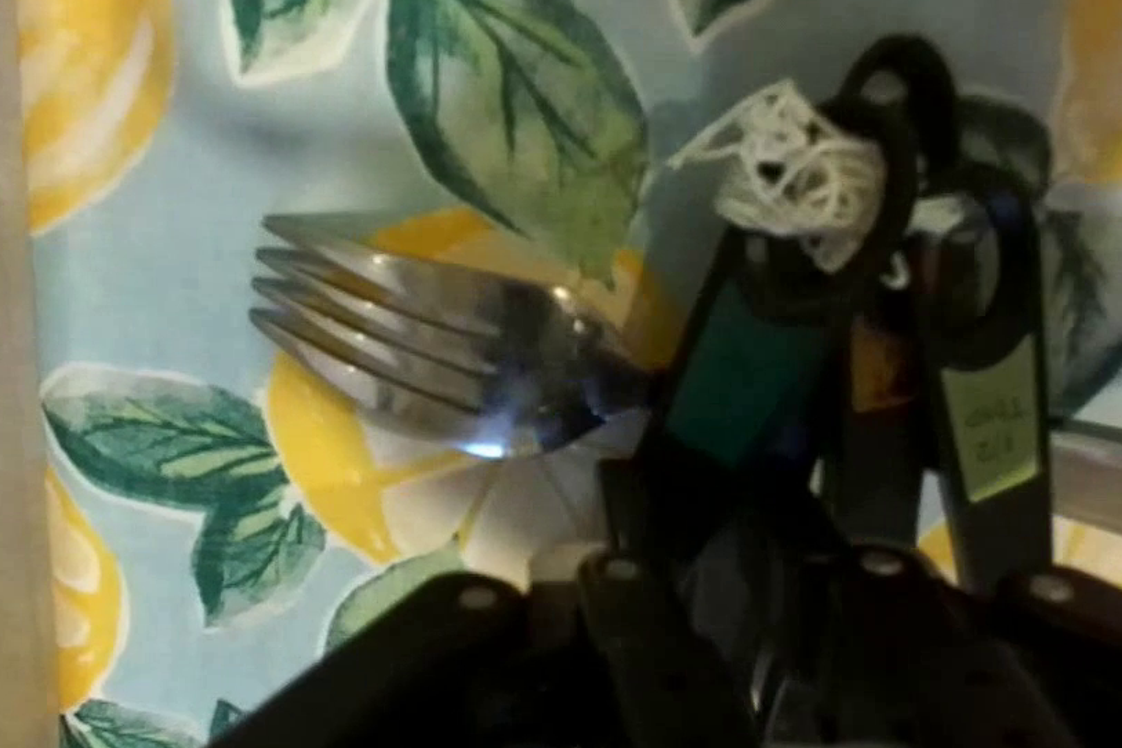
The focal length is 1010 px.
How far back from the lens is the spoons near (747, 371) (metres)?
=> about 0.150m
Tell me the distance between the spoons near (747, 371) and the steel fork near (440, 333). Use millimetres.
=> about 49mm
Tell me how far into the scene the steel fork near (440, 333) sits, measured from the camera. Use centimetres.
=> about 16.3cm
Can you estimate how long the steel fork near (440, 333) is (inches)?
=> about 2.6in
